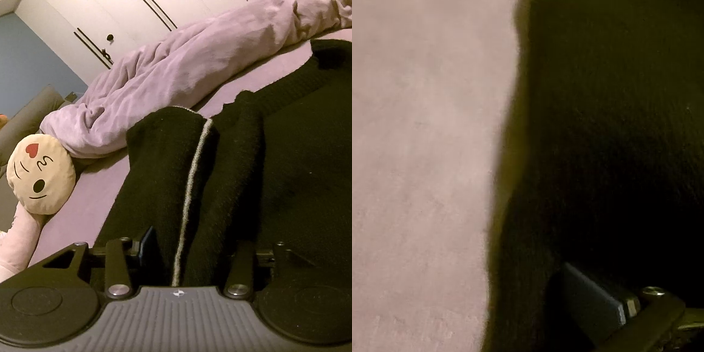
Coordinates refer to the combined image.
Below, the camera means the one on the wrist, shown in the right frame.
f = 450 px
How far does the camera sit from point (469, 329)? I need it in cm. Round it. 15
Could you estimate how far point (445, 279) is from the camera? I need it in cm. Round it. 16
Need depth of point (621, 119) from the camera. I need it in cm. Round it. 15
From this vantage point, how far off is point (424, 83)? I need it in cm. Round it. 21
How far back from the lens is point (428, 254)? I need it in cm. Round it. 16
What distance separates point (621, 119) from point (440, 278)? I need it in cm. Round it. 8
